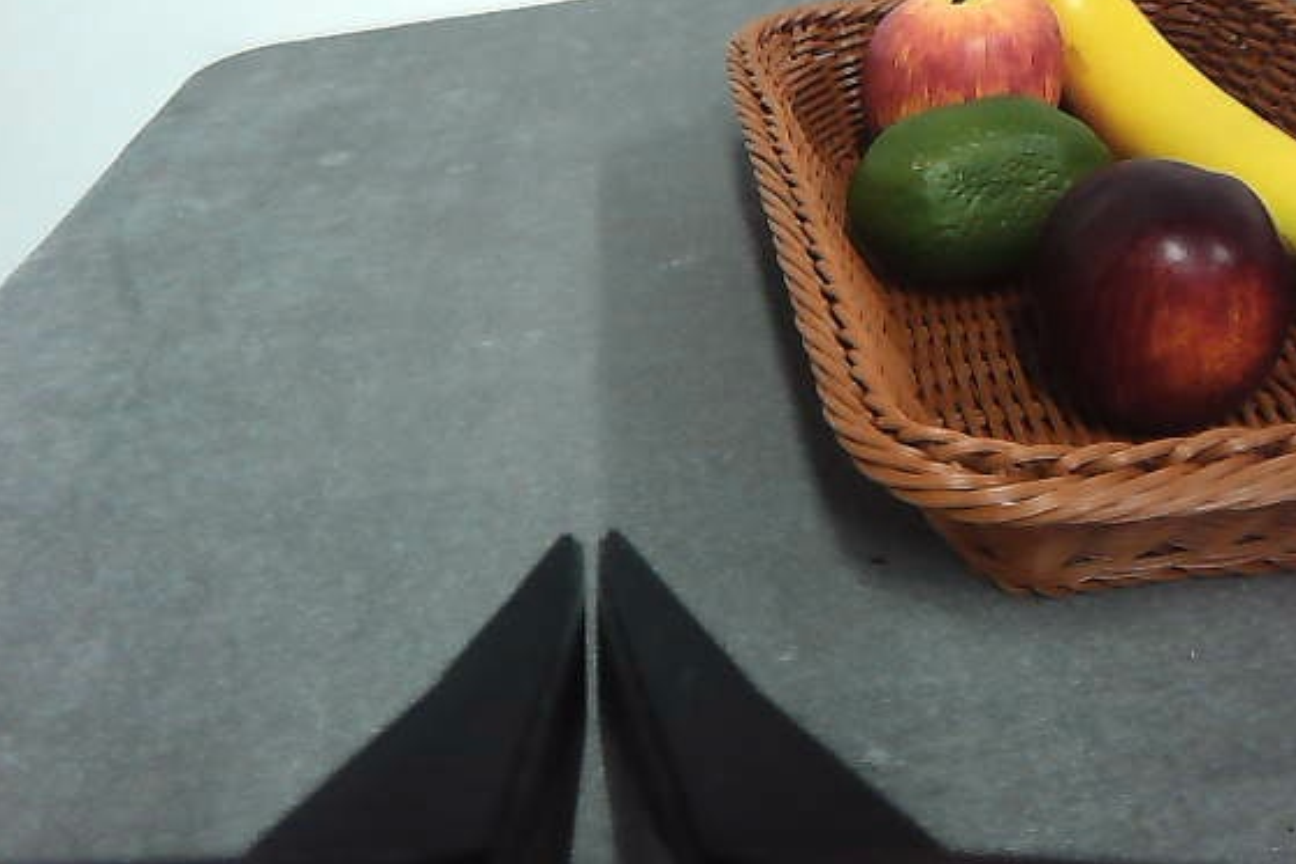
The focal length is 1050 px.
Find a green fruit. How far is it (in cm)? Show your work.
Position in the image: (954, 193)
Opposite edges: (890, 272), (1034, 100)
Apparent span = √((1034 - 890)² + (272 - 100)²) = 224 px
Real span ≈ 6.9 cm
Distance = focal length × real span / apparent span = 1050 × 6.9 / 224 = 32.3 cm
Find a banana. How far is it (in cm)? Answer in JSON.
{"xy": [1134, 89], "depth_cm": 35.2}
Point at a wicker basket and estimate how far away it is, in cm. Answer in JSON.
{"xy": [995, 496], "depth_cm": 20.3}
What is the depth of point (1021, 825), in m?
0.207
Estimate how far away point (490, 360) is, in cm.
36.6
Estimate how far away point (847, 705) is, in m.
0.234
